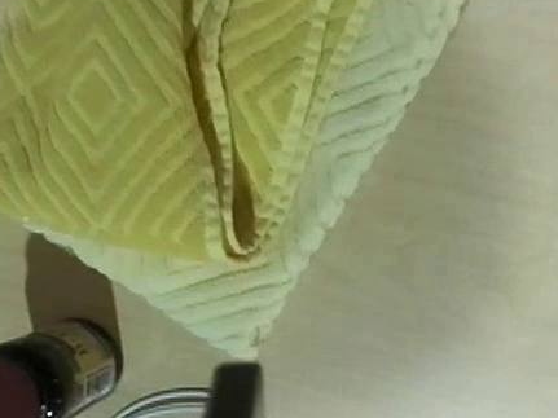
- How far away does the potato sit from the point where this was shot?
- I don't see any potato in this image.
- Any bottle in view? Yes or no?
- yes
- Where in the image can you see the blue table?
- I don't see any blue table in this image.
